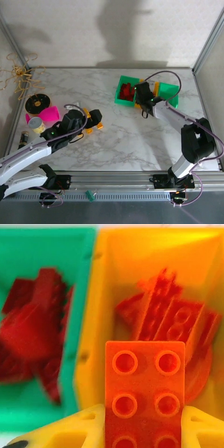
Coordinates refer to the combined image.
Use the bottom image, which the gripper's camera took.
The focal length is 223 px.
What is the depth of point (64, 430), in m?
0.07
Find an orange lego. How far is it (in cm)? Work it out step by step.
Position in the image: (145, 400)
Opposite edges: (105, 404), (184, 404)
Apparent span = 184 - 105 = 79 px
True span: about 3.0 cm
Depth = focal length * true span / apparent span = 223 * 3.0 / 79 = 8.5 cm
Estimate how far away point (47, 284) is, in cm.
23.3
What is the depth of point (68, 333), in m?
0.16
